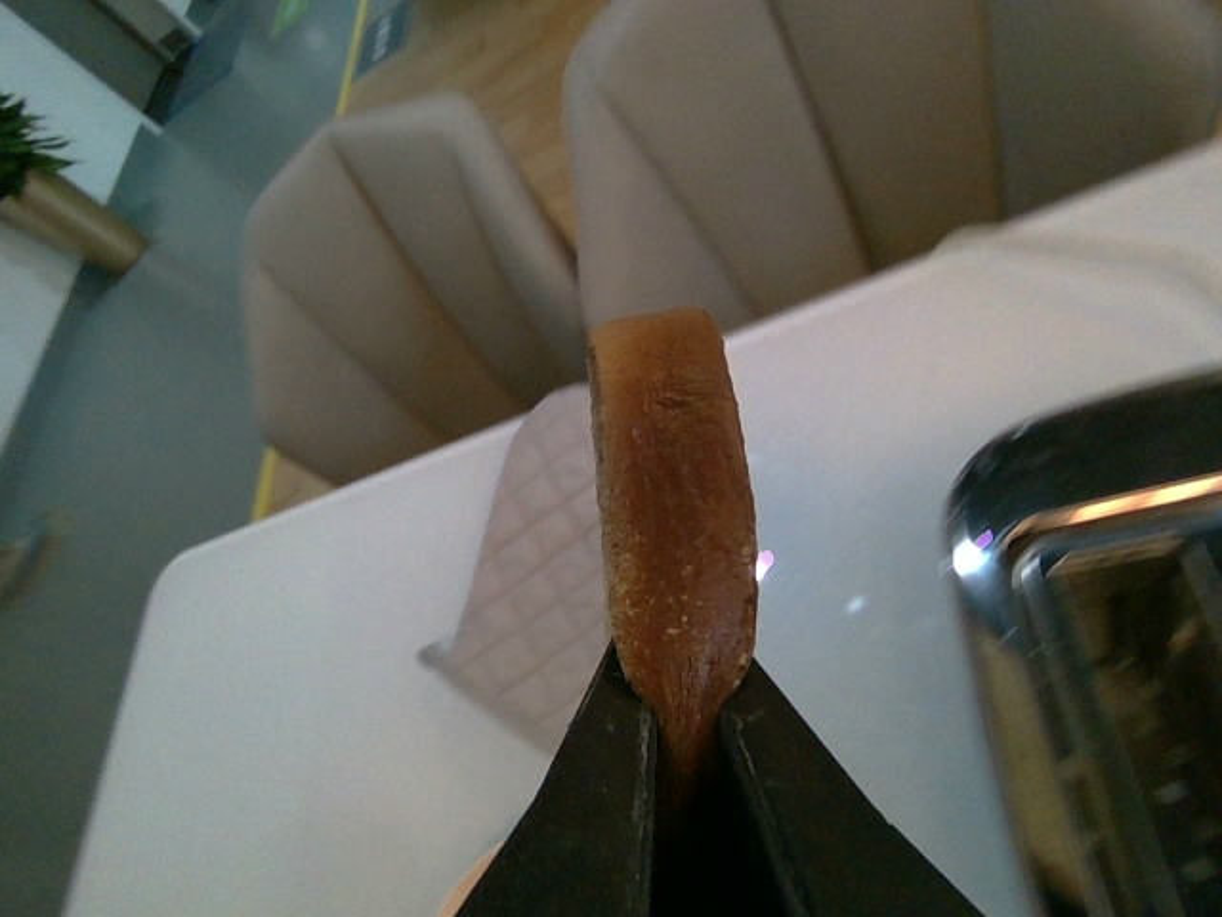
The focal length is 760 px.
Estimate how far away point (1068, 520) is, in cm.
24.3
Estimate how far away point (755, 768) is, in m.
0.07
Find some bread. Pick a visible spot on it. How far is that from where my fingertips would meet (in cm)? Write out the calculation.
Where the fingertips would meet: at (671, 637), depth ≈ 10.0 cm
Bread: at (676, 505), depth ≈ 9.0 cm
Forward = object depth - fingertip depth = 9.0 - 10.0 = -1.0 cm
Right of the fingertips ≈ 0.0 cm
Down from the fingertips ≈ -1.8 cm
Total distance = √(forward² + right² + down²) = √((-1.0)² + 0.0² + (-1.8)²) = 2.1 cm
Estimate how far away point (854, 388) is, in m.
0.53
